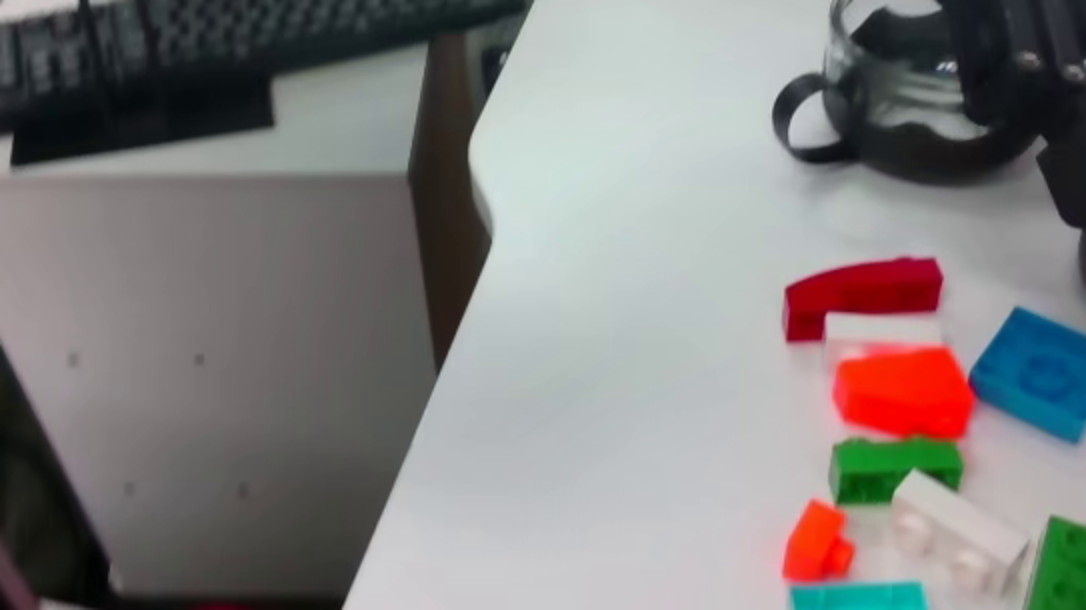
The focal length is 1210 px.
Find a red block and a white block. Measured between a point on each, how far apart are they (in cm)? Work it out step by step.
Red block: at (901, 285), depth ≈ 36.3 cm
White block: at (937, 523), depth ≈ 30.1 cm
Offset in the image plane ≈ 5.5 cm
Depth offset = 36.3 − 30.1 = 6.2 cm
Straight-line distance = √(offset in the image plane² + depth offset²) = √(5.5² + 6.2²) = 8.3 cm
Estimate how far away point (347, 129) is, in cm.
80.2
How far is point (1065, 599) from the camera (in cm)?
28.7
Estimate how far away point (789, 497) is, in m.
0.323
